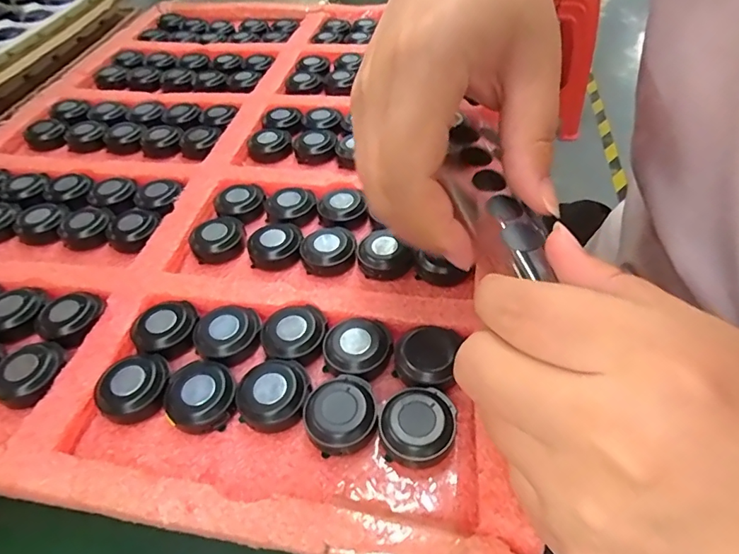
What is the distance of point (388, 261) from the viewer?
0.244 m

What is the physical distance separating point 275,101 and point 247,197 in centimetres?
12.4

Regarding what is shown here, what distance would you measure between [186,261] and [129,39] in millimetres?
331

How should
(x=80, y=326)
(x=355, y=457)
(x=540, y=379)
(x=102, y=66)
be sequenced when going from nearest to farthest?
1. (x=540, y=379)
2. (x=355, y=457)
3. (x=80, y=326)
4. (x=102, y=66)

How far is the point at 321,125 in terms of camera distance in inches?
13.47

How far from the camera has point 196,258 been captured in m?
0.265

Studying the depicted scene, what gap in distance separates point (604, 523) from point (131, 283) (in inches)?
8.92

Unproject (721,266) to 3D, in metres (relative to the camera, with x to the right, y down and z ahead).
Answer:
(0.154, -0.004, 0.204)

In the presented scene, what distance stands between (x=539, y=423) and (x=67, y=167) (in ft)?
1.115

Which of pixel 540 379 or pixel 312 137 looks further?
pixel 312 137

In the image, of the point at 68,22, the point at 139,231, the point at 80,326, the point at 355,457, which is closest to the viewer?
the point at 355,457

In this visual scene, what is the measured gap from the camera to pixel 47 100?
37.9cm

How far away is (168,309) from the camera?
227 millimetres

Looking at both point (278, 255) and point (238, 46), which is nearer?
point (278, 255)

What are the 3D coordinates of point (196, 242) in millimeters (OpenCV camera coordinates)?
(-99, -20, 266)

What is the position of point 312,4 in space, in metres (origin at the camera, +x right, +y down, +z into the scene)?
(-0.062, -0.297, 0.509)

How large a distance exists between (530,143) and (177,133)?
270 millimetres

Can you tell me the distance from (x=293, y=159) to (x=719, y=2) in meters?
0.242

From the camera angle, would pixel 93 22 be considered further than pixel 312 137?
Yes

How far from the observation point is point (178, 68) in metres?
0.424

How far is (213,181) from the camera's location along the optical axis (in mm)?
298

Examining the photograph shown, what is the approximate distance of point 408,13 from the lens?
0.163 m

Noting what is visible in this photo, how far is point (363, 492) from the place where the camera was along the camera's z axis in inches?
7.00
